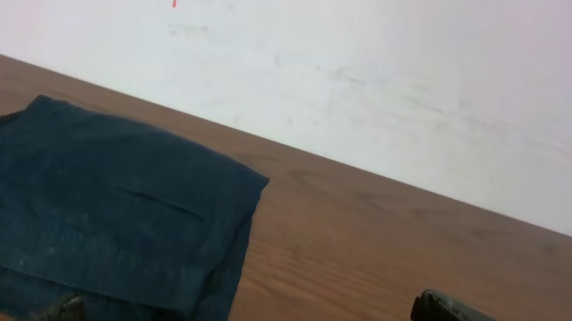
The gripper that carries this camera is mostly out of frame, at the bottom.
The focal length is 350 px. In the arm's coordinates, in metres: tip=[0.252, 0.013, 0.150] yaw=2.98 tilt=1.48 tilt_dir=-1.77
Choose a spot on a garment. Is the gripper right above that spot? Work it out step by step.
Garment: at (76, 203)
Where the gripper would land: below the image
Offset right in the image ≈ -0.109 m
Offset up in the image ≈ 0.168 m
Image right, in the arm's axes = (cos(yaw), sin(yaw)) = (cos(2.98), sin(2.98)) = (-0.987, 0.161)
Image up, in the arm's axes = (-sin(yaw), cos(yaw)) = (-0.161, -0.987)
Move = offset right × image right + offset up × image up = -0.109 × (-0.987, 0.161) + 0.168 × (-0.161, -0.987) = (0.081, -0.183) m
Goal = tip + move = (0.252, 0.013) + (0.081, -0.183) = (0.333, -0.170) m
Length of the move = √(0.081² + (-0.183)²) = 0.200 m
Lined up (within 0.02 m)? 0.200 ≥ 0.02, so no
